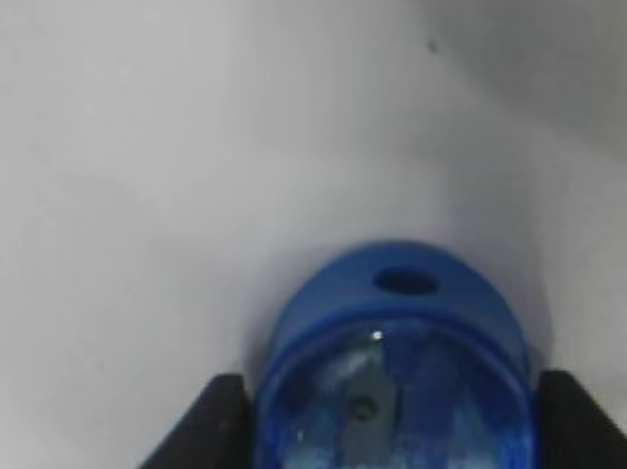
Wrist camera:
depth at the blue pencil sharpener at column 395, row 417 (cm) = 10.8
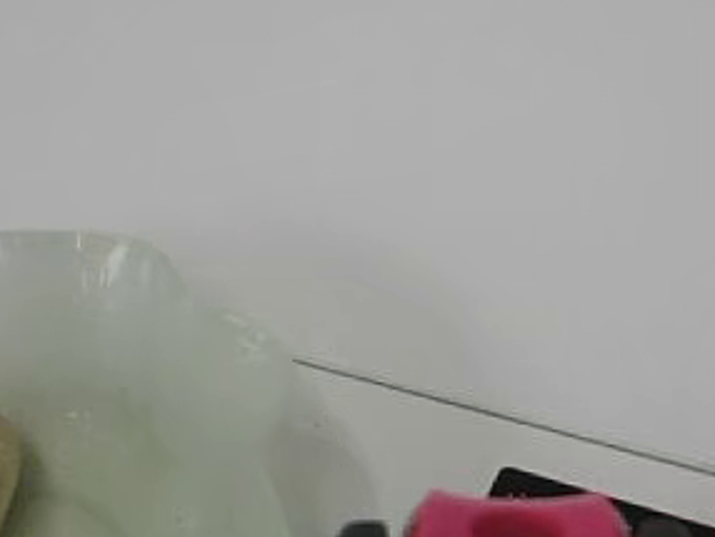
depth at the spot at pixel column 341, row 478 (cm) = 38.1
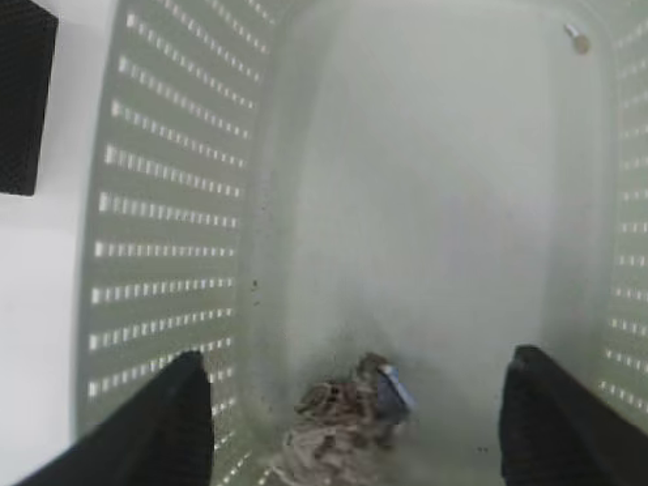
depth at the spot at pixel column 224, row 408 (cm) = 22.0
